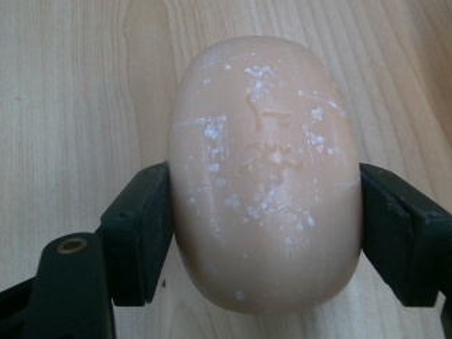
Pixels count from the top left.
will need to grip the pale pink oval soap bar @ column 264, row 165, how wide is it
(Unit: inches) ~2.0 in.
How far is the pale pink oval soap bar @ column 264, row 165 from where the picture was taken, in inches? ~2.9 in.
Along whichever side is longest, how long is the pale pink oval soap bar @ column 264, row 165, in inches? ~3.0 in.
